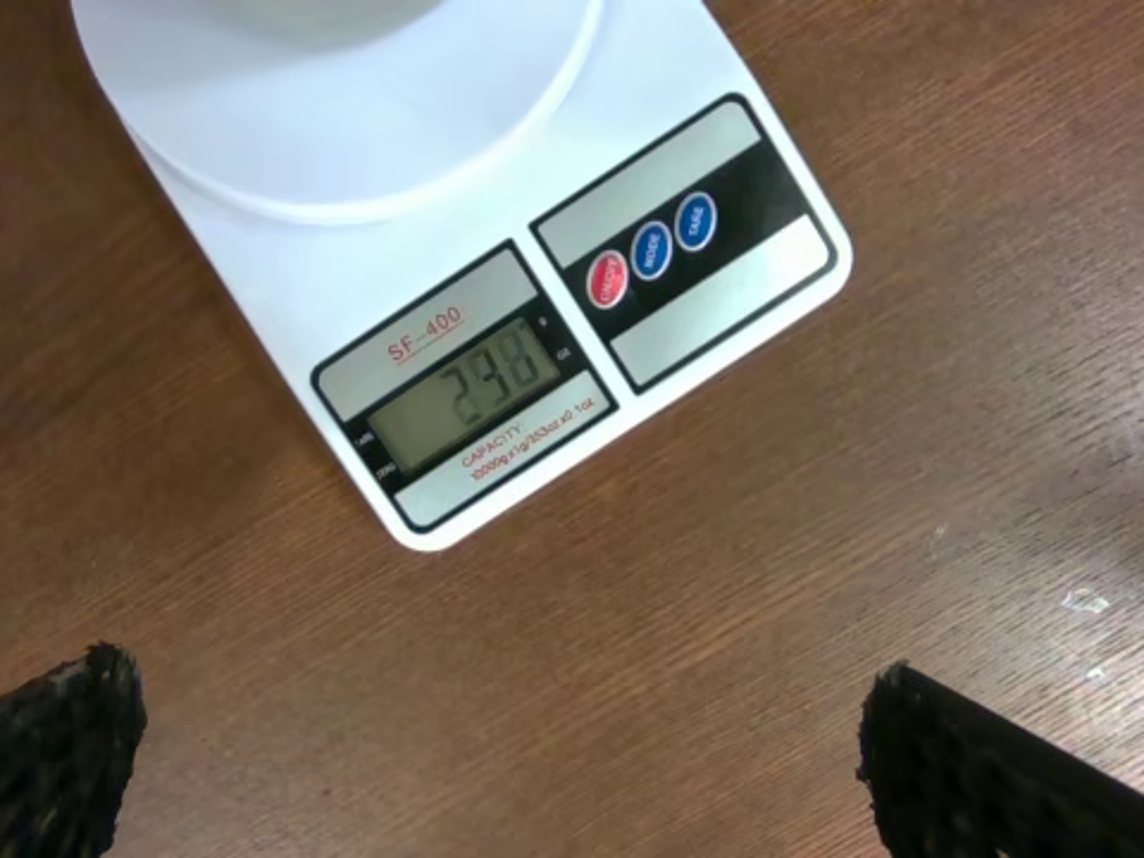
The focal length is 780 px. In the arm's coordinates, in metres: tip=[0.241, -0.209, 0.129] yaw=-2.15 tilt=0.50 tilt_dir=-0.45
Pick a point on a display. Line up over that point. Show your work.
Display: pixel (501, 370)
Where the gripper would land: (545, 565)
Error right in the picture ≈ -0.012 m
Error up in the picture ≈ 0.055 m
Picture right, in the arm's axes = (cos(yaw), sin(yaw)) = (cos(-2.15), sin(-2.15)) = (-0.547, -0.837)
Picture up, in the arm's axes = (-sin(yaw), cos(yaw)) = (0.837, -0.547)
Move = error right * picture right + error up * picture up = -0.012 * (-0.547, -0.837) + 0.055 * (0.837, -0.547) = (0.053, -0.020) m
Target = tip + move = (0.241, -0.209) + (0.053, -0.020) = (0.294, -0.229) m
Distance to move = sqrt(0.053^2 + (-0.020)^2) = 0.057 m
Already lined up (within 0.02 m)? 0.057 >= 0.02, so no
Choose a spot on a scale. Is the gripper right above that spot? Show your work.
Scale: pixel (492, 187)
Where the gripper would land: (545, 565)
Error right in the picture ≈ -0.015 m
Error up in the picture ≈ 0.105 m
Picture right, in the arm's axes = (cos(yaw), sin(yaw)) = (cos(-2.15), sin(-2.15)) = (-0.547, -0.837)
Picture up, in the arm's axes = (-sin(yaw), cos(yaw)) = (0.837, -0.547)
Move = error right * picture right + error up * picture up = -0.015 * (-0.547, -0.837) + 0.105 * (0.837, -0.547) = (0.096, -0.045) m
Target = tip + move = (0.241, -0.209) + (0.096, -0.045) = (0.337, -0.254) m
Distance to move = sqrt(0.096^2 + (-0.045)^2) = 0.106 m
Lined up (within 0.02 m)? 0.106 >= 0.02, so no
